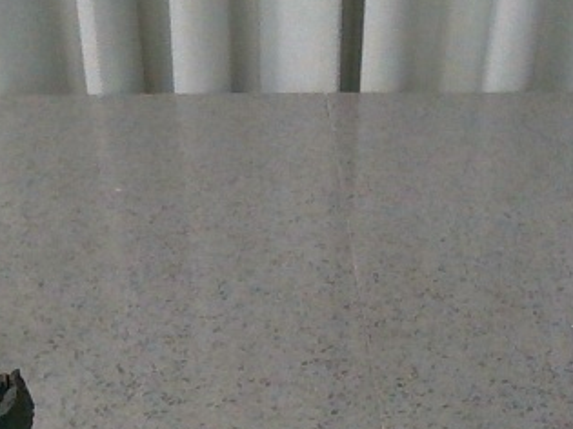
From where the camera sits, does the surface at (315, 19) lie nearer than the surface at (177, 304)?
no
If you stretched a string from the surface at (177, 304) straight to the surface at (315, 19), how long would it be?
about 37.1 centimetres
Which is the more distant of the surface at (401, 406) and the surface at (493, 173)?
the surface at (493, 173)
distance from camera to the surface at (564, 24)?
about 68.7 centimetres
Which is more close to camera, the surface at (273, 333) or the surface at (102, 13)?
the surface at (273, 333)
